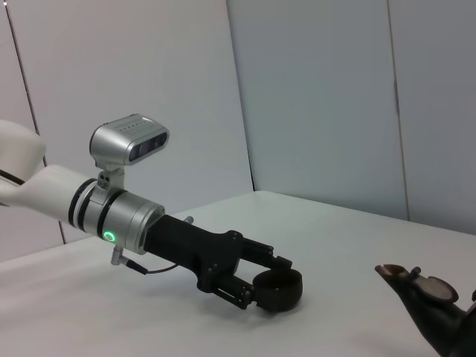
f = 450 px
What's the grasp width for the teacup at pixel (276, 288)? 4.9 cm
